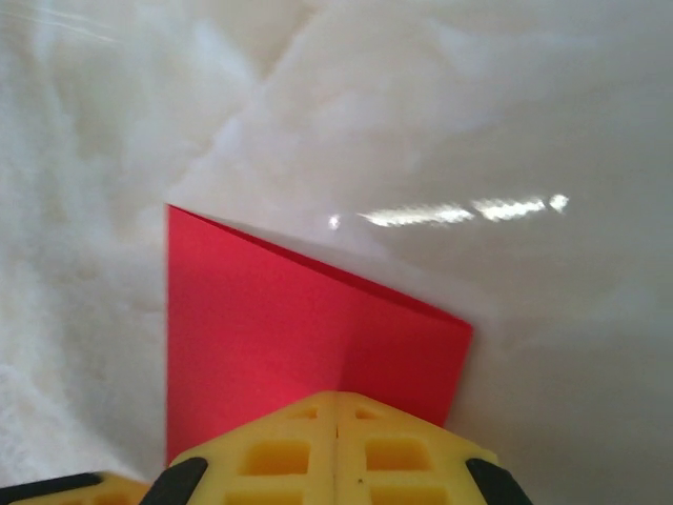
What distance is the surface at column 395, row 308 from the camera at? 8.3 cm
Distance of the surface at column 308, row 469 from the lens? 6.1 cm
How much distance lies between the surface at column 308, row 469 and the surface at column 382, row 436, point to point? 1.5 cm
